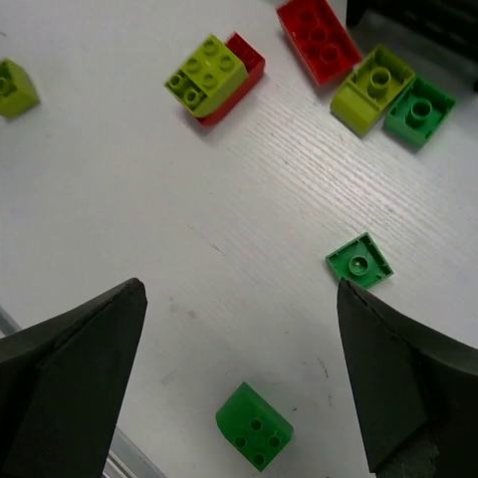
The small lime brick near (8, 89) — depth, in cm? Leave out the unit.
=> 30.7
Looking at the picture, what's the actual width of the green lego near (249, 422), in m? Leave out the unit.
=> 0.048
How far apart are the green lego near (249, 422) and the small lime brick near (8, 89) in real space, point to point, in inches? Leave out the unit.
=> 12.3
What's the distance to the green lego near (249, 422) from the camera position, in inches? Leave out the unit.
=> 10.2
